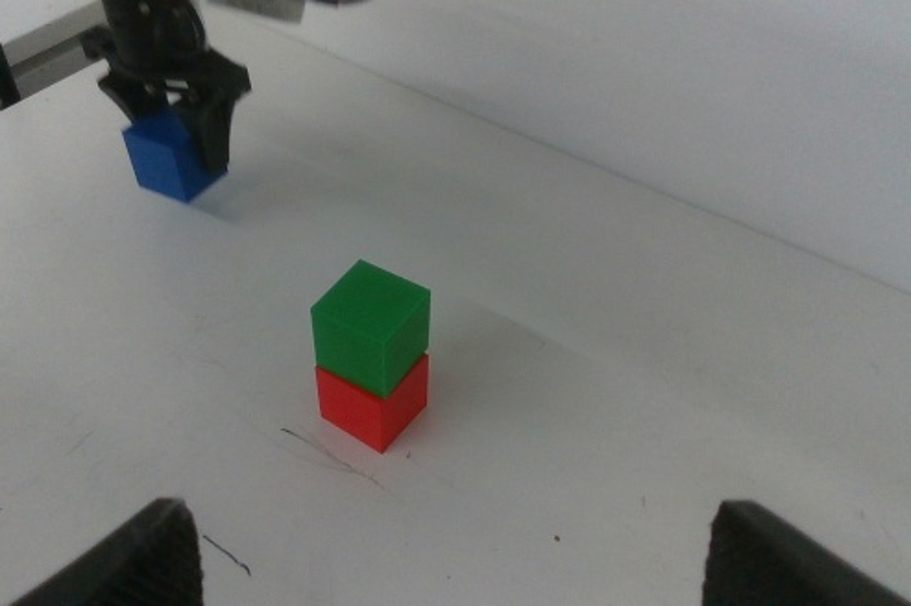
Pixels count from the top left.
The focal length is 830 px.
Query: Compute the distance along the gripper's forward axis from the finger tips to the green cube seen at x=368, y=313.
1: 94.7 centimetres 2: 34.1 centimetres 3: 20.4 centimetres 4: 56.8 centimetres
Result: 2
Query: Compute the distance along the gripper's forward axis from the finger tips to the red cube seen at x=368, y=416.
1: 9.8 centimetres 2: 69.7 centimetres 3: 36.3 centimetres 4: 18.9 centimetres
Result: 3
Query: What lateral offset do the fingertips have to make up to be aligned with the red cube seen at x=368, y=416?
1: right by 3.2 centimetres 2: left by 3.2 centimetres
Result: 2
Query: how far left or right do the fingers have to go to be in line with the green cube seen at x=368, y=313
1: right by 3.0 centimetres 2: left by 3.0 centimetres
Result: 2
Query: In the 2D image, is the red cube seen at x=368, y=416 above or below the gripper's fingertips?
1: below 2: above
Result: 2
